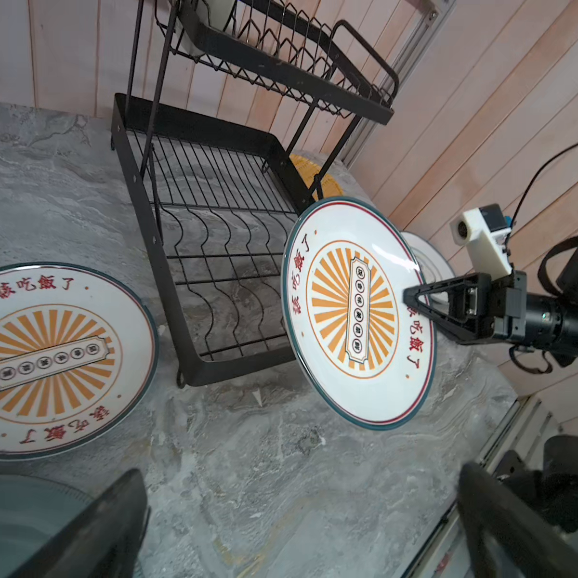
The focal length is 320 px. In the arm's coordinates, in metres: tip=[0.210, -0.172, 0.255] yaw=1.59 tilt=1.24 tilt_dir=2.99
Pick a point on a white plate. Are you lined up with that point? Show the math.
White plate: at (29, 356)
Spot straight below the gripper: (157, 567)
Offset right in the picture ~ -0.149 m
Offset up in the picture ~ 0.136 m
Picture right, in the arm's axes = (cos(yaw), sin(yaw)) = (cos(1.59), sin(1.59)) = (-0.019, 1.000)
Picture up, in the arm's axes = (-sin(yaw), cos(yaw)) = (-1.000, -0.019)
Move = offset right * picture right + offset up * picture up = -0.149 * (-0.019, 1.000) + 0.136 * (-1.000, -0.019) = (-0.133, -0.152) m
Goal = tip + move = (0.210, -0.172) + (-0.133, -0.152) = (0.077, -0.324) m
Length of the move = sqrt((-0.133)**2 + (-0.152)**2) = 0.202 m
Lined up (within 0.02 m)? 0.202 >= 0.02, so no
